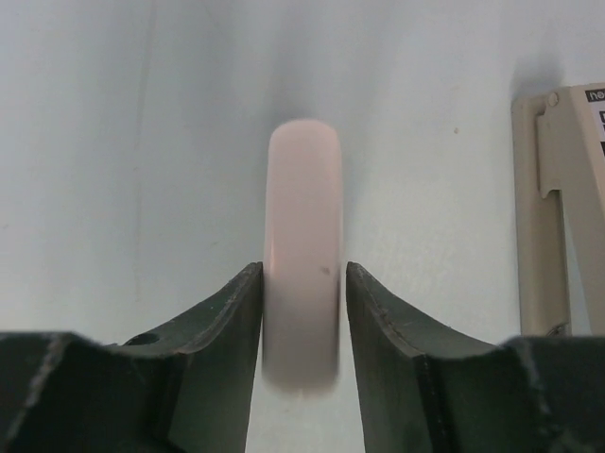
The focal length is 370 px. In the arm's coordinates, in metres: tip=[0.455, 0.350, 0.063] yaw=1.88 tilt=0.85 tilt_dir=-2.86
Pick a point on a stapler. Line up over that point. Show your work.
Stapler: pixel (529, 226)
Spot straight below the gripper: (303, 270)
Offset right in the picture ~ 0.116 m
Offset up in the picture ~ 0.015 m
Picture right, in the arm's axes = (cos(yaw), sin(yaw)) = (cos(1.88), sin(1.88)) = (-0.304, 0.953)
Picture up, in the arm's axes = (-sin(yaw), cos(yaw)) = (-0.953, -0.304)
Move = offset right * picture right + offset up * picture up = 0.116 * (-0.304, 0.953) + 0.015 * (-0.953, -0.304) = (-0.050, 0.106) m
Target = tip + move = (0.455, 0.350) + (-0.050, 0.106) = (0.405, 0.456) m
Distance to move = sqrt((-0.050)**2 + 0.106**2) = 0.117 m
Lined up before moving (within 0.02 m)? 0.117 >= 0.02, so no
